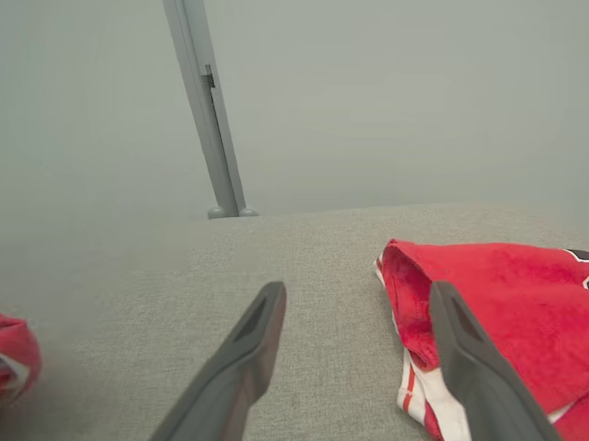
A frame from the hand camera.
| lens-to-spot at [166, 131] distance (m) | 0.721 |
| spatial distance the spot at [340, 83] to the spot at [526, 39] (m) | 0.324 |
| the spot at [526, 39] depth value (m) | 0.582 |
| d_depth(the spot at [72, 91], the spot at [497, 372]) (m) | 0.629 |
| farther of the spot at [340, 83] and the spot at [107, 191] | spot at [107, 191] |
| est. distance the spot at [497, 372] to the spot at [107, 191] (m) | 0.832 |
